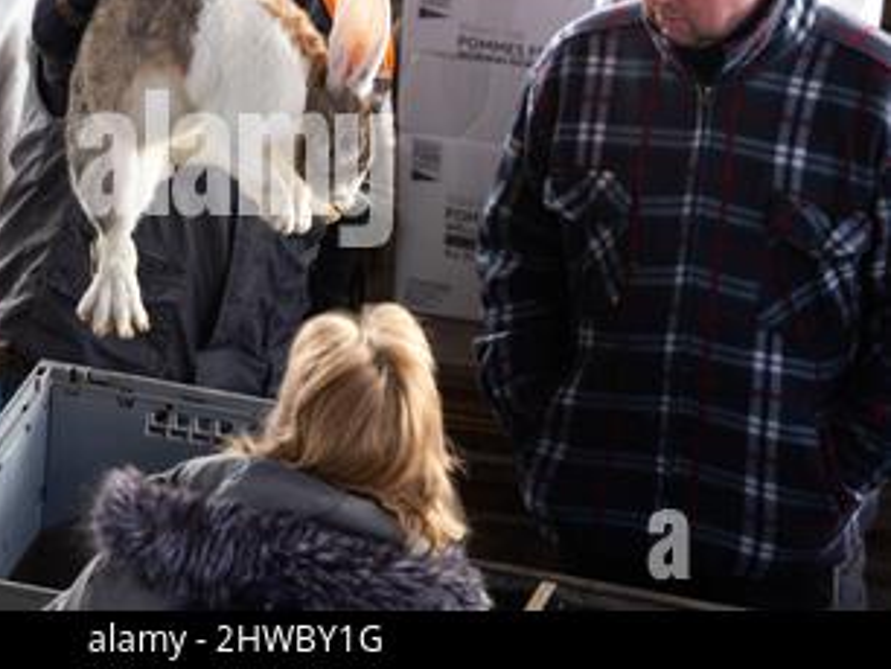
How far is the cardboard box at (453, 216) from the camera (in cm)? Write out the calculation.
Edges: (451, 138), (427, 315)
Real span ≈ 31.2 cm
Span in pixels = √((451 - 427)² + (315 - 138)²) = 179 px
Focal length ≈ 4030 px
Depth = focal length · real span / span in pixels = 4030 · 31.2 / 179 = 702.4 cm
